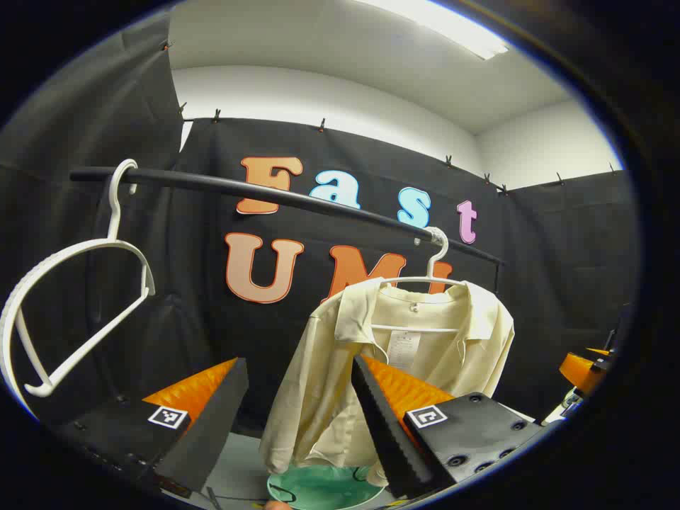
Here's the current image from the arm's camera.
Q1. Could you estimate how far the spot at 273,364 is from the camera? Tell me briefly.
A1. The estimated depth of the spot at 273,364 from the camera is 97.0 cm.

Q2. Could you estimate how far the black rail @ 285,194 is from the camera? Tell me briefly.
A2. The estimated depth of the black rail @ 285,194 from the camera is 24.7 cm.

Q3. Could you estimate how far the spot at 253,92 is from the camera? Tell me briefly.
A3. The estimated depth of the spot at 253,92 from the camera is 106.4 cm.

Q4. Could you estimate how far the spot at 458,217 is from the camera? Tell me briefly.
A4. The estimated depth of the spot at 458,217 from the camera is 129.7 cm.

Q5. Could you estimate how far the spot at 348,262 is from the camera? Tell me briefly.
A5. The estimated depth of the spot at 348,262 from the camera is 104.8 cm.

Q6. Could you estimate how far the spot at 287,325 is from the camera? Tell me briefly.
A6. The estimated depth of the spot at 287,325 from the camera is 98.6 cm.

